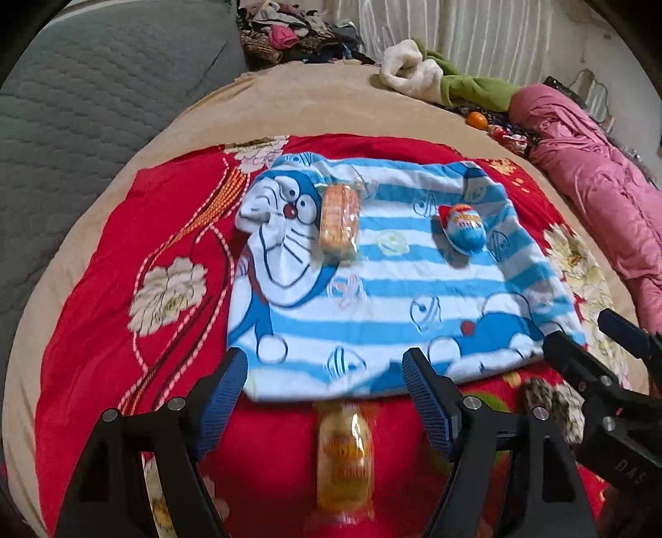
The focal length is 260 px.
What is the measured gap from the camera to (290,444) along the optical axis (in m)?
0.164

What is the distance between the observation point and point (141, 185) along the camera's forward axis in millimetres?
329

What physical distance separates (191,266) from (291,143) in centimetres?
27.0

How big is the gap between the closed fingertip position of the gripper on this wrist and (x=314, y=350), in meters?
0.072

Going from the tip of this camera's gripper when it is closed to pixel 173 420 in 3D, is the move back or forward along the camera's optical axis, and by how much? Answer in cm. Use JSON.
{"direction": "back", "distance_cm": 6.9}

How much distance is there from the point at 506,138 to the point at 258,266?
714 millimetres

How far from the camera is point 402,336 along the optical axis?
0.216 m

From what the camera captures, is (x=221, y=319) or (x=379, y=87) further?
(x=379, y=87)

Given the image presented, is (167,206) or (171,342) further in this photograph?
(167,206)

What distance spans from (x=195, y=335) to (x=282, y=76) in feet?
3.516

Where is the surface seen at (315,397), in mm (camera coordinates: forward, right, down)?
(154, -7, 74)

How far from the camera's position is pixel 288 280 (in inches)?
9.62

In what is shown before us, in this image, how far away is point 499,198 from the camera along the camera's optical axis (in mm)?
251

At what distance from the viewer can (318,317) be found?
0.225 m

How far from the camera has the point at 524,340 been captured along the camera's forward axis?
7.83 inches

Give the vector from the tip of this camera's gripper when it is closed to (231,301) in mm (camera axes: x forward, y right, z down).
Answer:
(51, -71, -21)

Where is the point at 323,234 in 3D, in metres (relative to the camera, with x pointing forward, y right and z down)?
(0.239, -0.003, -0.047)

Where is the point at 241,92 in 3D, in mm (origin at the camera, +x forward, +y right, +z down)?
(662, -295, -660)

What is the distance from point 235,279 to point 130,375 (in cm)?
14.1

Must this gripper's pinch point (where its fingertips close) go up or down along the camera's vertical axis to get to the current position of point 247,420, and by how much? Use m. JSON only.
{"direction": "down", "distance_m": 0.072}

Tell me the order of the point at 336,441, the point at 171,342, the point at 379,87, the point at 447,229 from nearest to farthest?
the point at 336,441, the point at 171,342, the point at 447,229, the point at 379,87

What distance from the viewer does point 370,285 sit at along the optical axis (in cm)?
24.1

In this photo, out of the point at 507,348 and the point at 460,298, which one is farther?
the point at 460,298

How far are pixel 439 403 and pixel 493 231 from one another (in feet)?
0.900

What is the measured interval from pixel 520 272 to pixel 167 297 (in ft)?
1.239

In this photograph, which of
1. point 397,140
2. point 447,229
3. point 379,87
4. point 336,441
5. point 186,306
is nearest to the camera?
point 336,441

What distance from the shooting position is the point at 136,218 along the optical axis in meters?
0.280
